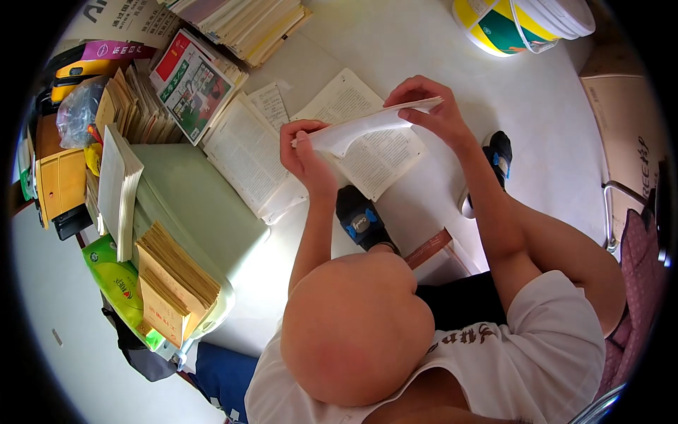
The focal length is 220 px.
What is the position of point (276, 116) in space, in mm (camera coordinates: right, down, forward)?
(-190, -269, 555)

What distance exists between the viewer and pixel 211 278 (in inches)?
13.04

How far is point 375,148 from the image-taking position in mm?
559

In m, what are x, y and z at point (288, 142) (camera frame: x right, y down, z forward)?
(-0.077, -0.095, 0.285)

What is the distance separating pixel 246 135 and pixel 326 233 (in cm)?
42.1

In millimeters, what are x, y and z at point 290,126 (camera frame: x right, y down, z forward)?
(-73, -116, 278)

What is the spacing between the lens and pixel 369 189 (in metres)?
0.581

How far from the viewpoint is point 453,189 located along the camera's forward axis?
58.3cm

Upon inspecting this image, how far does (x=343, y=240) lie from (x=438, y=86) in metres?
0.528

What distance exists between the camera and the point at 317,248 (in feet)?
1.233

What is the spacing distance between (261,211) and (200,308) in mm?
386

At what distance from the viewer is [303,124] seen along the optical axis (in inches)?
10.96

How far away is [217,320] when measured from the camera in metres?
0.402

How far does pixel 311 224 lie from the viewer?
1.192 ft

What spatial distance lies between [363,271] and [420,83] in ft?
0.868

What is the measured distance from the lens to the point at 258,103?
0.547 metres
